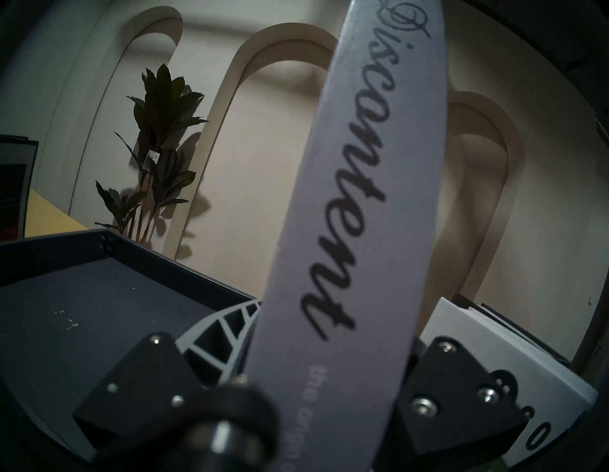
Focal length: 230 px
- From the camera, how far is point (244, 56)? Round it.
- Point (244, 56) sits about 1.47 meters away.
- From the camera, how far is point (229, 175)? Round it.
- Point (229, 175) sits about 1.66 meters away.
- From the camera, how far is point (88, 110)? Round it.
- Point (88, 110) sits about 1.60 meters away.
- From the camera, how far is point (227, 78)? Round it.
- Point (227, 78) sits about 1.44 meters away.
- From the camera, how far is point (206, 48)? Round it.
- Point (206, 48) sits about 1.39 meters away.
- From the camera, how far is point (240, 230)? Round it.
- Point (240, 230) sits about 1.69 meters away.
